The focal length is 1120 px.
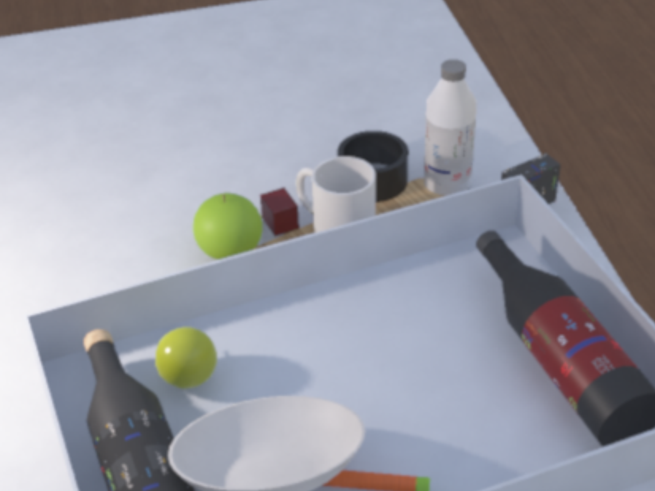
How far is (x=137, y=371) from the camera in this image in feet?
4.01

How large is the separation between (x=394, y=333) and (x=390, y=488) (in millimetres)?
224

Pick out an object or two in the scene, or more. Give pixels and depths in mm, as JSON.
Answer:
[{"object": "bottle", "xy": [143, 474], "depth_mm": 1018}, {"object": "bowl", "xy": [267, 447], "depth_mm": 1107}]

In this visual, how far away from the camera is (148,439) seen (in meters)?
1.05

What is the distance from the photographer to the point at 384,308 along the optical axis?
128.6cm

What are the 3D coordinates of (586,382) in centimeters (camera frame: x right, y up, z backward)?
(25.4, -13.5, -110.5)

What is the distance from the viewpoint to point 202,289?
4.135ft

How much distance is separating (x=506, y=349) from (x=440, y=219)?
191 mm

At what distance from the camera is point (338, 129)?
5.143ft

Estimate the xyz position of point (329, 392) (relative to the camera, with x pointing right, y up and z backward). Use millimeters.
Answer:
(2, -156, -1190)

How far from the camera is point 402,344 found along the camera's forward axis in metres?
1.24

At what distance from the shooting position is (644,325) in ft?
3.82

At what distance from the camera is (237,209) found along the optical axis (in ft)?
4.32
